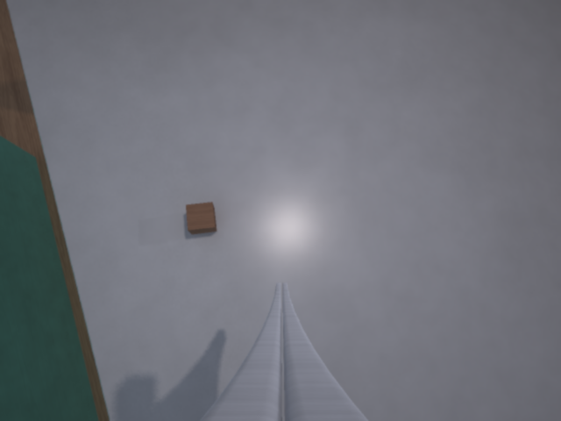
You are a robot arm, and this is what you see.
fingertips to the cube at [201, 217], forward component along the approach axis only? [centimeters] About 19.0 cm along the axis.
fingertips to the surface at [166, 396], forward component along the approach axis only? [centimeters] About 10.5 cm along the axis.
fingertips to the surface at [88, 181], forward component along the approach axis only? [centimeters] About 22.8 cm along the axis.
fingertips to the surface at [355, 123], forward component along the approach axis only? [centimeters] About 33.7 cm along the axis.
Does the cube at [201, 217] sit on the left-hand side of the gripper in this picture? Yep
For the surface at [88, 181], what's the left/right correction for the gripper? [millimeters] It's 266 mm left.
